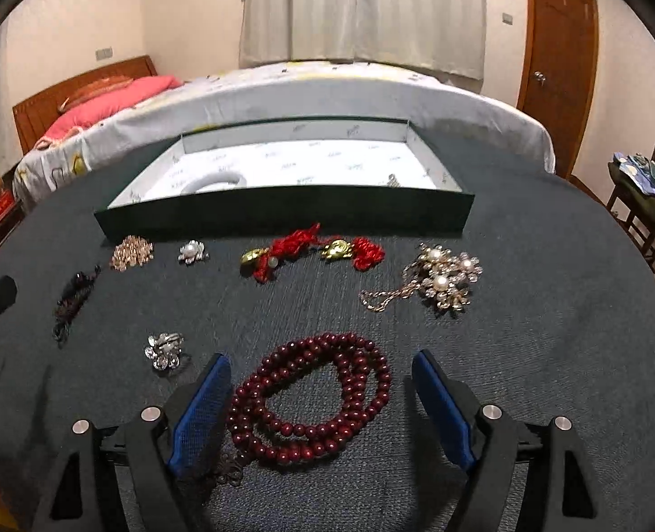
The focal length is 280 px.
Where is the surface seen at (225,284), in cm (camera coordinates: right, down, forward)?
(-6.4, 1.1, 16.4)

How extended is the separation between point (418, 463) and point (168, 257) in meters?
0.21

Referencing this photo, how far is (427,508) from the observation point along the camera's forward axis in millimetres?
74

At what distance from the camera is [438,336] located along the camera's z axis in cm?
13.6

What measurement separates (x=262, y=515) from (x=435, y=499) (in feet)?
0.23

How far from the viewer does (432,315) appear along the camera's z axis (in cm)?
14.6

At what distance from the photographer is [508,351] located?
0.13m

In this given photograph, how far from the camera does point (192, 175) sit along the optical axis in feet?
0.95

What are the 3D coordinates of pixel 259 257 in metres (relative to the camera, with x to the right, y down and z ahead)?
(-0.042, -0.006, 0.167)

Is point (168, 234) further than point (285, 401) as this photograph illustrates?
Yes

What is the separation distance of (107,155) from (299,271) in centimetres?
83.1

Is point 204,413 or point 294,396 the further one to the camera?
point 294,396

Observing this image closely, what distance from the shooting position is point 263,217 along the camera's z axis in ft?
0.64

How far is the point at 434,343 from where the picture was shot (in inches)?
5.23

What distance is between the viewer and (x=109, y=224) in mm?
193

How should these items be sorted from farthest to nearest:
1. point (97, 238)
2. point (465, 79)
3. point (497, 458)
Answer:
point (465, 79), point (97, 238), point (497, 458)

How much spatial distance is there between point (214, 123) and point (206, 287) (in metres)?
0.55

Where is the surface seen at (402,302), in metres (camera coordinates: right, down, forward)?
(0.043, 0.021, 0.153)

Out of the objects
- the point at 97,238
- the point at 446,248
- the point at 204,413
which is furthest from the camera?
the point at 97,238

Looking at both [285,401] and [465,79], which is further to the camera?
[465,79]

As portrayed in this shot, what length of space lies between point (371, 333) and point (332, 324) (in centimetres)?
2.1

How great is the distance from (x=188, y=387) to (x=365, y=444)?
0.245ft

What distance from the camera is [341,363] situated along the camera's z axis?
4.80 inches
